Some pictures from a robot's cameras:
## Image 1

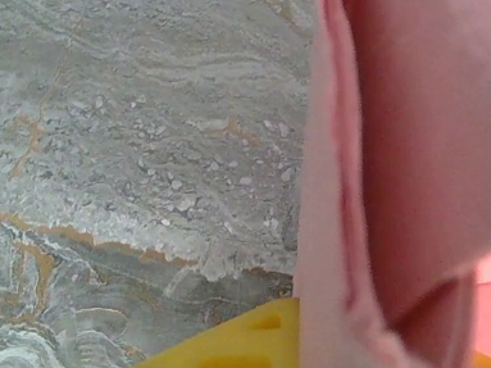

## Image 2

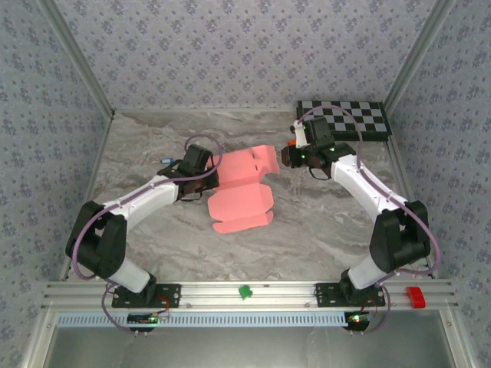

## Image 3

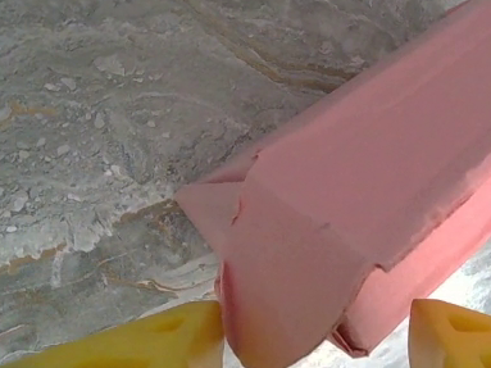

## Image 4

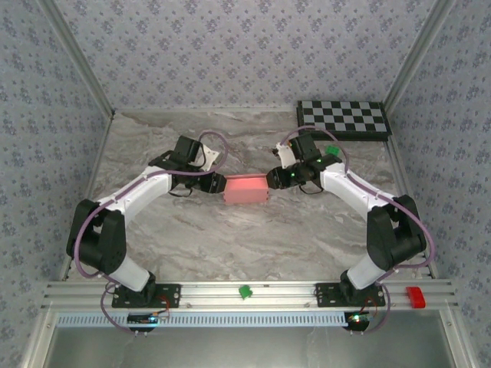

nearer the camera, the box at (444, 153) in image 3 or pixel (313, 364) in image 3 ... The box at (444, 153) in image 3.
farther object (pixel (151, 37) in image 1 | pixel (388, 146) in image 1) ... Pixel (151, 37) in image 1.
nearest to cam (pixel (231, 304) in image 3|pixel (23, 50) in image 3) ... Pixel (231, 304) in image 3.
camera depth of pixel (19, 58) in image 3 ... 0.183 meters.
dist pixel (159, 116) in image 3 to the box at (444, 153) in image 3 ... 0.129 meters.
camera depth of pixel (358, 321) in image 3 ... 0.104 meters.
